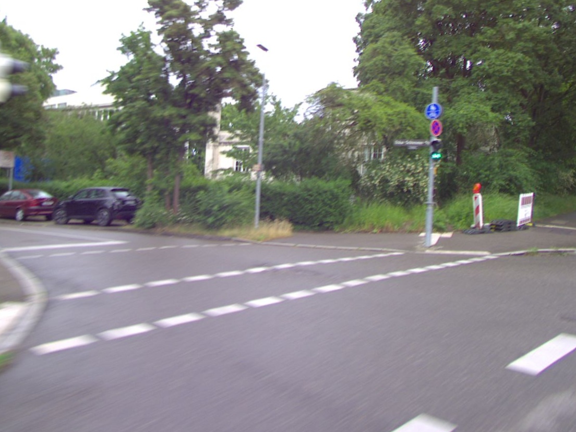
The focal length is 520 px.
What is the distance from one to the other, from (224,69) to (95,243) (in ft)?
21.9

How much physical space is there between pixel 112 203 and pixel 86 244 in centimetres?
795

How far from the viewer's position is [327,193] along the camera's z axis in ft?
60.2

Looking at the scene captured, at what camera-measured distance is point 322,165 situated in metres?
21.1

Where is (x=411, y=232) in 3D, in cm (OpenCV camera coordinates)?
(377, 48, 1681)

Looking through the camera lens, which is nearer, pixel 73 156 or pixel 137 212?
pixel 137 212

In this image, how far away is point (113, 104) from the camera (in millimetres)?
19570

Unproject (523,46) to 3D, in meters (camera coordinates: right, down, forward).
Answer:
(8.98, -6.31, 20.96)

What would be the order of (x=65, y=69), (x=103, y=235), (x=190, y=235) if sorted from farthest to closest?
(x=65, y=69)
(x=190, y=235)
(x=103, y=235)

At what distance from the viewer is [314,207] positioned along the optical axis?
18.5 m

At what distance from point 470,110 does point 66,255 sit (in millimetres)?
15851

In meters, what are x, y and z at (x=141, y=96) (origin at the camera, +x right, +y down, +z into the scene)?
(-5.42, -4.22, 18.40)

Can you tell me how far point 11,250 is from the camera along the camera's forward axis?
1032 cm

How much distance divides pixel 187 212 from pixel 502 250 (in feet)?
32.6

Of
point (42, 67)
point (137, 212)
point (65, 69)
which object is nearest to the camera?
point (137, 212)

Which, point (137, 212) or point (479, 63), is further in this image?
point (479, 63)

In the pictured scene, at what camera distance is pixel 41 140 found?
82.5 feet

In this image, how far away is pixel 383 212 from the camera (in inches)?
714

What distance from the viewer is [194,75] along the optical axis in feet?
53.4

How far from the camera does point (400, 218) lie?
17900 mm

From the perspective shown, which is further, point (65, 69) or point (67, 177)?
point (65, 69)

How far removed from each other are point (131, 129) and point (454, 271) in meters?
12.5

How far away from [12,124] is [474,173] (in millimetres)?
21607
